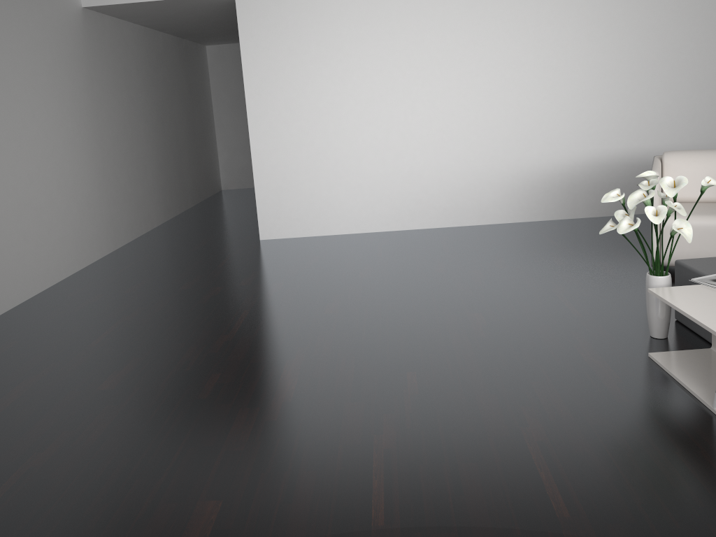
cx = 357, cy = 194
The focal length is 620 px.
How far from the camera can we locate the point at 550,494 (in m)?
1.87

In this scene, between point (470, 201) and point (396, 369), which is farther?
point (470, 201)

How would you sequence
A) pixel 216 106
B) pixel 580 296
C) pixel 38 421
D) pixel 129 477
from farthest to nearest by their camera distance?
1. pixel 216 106
2. pixel 580 296
3. pixel 38 421
4. pixel 129 477

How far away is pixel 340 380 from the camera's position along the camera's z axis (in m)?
2.75

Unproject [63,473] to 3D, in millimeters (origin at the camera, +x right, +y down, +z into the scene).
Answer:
(-1045, 992, 2187)

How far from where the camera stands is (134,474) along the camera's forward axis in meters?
2.15

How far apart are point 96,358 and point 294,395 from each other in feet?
4.11

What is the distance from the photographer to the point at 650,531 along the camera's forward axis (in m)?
1.68

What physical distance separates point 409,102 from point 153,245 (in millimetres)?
2817

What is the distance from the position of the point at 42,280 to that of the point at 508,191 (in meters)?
3.98

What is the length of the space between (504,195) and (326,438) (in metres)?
3.83

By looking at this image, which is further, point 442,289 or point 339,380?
point 442,289

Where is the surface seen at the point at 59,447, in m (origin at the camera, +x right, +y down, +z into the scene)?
(-1.15, 0.97, 2.37)

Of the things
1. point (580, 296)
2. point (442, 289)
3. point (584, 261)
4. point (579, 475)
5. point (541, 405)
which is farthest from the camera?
point (584, 261)

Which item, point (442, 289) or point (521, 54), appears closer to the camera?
point (442, 289)

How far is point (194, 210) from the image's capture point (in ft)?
26.3

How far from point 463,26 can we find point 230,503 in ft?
14.8

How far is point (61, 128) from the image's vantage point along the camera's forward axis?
16.7 ft

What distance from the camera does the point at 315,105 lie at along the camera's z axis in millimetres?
5640

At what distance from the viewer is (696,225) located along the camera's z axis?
3.71 metres

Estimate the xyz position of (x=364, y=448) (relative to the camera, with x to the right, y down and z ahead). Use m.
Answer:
(0.02, 0.91, 2.20)

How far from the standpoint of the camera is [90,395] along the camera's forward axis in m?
2.80

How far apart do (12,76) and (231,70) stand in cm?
526
